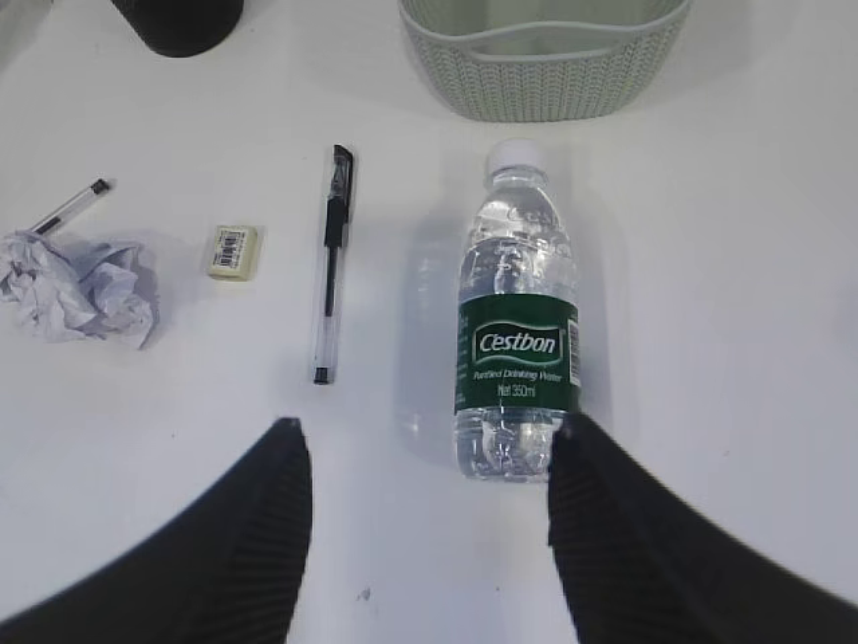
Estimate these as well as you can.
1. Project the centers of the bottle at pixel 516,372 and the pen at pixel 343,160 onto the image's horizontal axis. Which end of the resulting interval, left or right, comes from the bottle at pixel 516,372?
right
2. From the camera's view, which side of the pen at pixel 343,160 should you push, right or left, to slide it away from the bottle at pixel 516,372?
right
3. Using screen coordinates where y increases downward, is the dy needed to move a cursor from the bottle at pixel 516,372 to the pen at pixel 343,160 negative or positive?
negative
